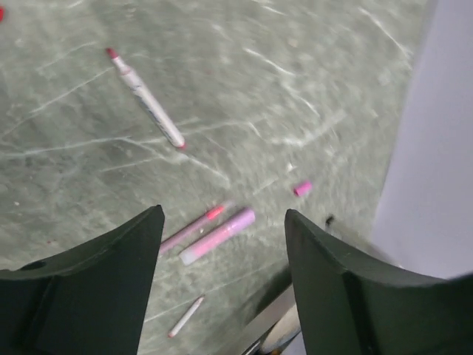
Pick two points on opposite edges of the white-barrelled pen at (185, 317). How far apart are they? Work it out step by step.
Real span ~ 8.5 cm
Edge pixels: (170, 336), (203, 296)
Apparent span = sqrt((203 - 170)**2 + (336 - 296)**2) = 52 px
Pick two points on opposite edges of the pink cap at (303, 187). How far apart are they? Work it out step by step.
Real span ~ 3.4 cm
Edge pixels: (294, 194), (310, 183)
Apparent span = sqrt((310 - 294)**2 + (194 - 183)**2) = 19 px
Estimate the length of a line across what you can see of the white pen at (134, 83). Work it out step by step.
Real span ~ 11.5 cm
Edge pixels: (108, 48), (183, 148)
Apparent span = sqrt((183 - 108)**2 + (148 - 48)**2) = 125 px
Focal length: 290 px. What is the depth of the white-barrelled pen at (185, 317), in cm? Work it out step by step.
Depth = focal length * real span / apparent span = 290 * 8.5 / 52 = 47.4 cm
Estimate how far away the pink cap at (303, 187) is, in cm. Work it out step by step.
Depth = focal length * real span / apparent span = 290 * 3.4 / 19 = 51.9 cm
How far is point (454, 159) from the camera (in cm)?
55.6
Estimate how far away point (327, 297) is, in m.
0.079
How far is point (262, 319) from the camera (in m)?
0.525
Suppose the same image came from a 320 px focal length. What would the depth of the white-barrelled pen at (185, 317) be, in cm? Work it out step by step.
Depth = focal length * real span / apparent span = 320 * 8.5 / 52 = 52.3 cm
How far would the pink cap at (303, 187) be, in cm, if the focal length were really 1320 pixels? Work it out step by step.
Depth = focal length * real span / apparent span = 1320 * 3.4 / 19 = 236.2 cm
